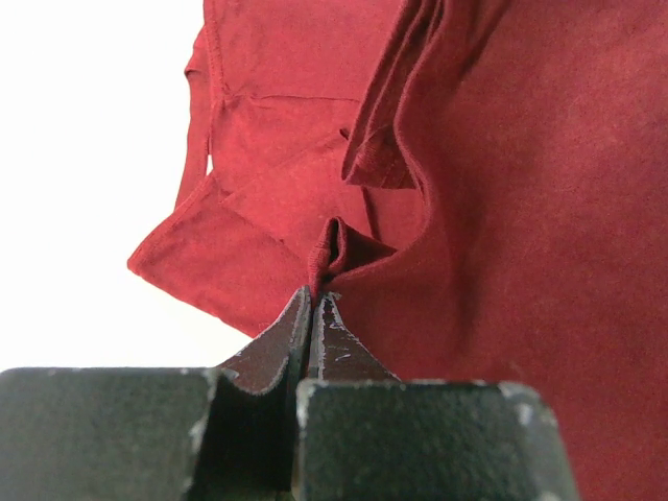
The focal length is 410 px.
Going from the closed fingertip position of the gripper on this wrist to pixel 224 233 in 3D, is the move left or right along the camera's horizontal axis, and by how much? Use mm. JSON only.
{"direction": "left", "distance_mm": 72}

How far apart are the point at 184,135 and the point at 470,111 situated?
0.822ft

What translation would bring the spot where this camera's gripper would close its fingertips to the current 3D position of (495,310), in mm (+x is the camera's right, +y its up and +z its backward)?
(81, -9, -38)

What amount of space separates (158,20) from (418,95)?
26.2 centimetres

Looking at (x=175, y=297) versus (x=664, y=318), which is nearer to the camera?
(x=664, y=318)

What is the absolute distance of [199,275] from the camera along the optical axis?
303 millimetres

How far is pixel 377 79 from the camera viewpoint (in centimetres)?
14.3

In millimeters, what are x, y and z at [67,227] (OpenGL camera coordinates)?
(-216, 21, -329)

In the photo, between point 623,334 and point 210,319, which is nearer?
point 623,334

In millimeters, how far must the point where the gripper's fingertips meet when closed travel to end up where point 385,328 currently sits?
37

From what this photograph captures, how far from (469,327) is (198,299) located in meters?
0.20

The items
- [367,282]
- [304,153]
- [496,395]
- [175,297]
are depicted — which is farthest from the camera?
[175,297]

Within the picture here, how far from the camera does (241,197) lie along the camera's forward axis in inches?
11.24

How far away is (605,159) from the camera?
0.17 metres

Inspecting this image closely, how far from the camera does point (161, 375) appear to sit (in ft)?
0.11

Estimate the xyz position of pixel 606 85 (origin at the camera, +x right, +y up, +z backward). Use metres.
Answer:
(0.109, 0.067, -0.161)

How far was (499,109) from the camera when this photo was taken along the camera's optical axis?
169mm

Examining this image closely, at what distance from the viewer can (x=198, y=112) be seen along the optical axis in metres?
0.32

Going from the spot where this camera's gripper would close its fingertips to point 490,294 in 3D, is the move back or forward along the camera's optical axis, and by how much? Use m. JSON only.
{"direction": "forward", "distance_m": 0.038}

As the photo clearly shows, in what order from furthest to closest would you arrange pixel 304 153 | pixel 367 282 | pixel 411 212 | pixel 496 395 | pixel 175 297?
pixel 175 297 → pixel 304 153 → pixel 411 212 → pixel 367 282 → pixel 496 395

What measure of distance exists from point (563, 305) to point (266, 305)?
179 mm

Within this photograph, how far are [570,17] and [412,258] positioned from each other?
0.11 m

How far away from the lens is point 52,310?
0.35 meters

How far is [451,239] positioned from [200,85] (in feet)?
0.79

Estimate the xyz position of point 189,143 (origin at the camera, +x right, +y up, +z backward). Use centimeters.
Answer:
(-11.4, 8.7, -32.4)

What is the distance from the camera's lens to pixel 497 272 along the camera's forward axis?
0.611 feet

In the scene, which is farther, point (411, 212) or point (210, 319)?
point (210, 319)
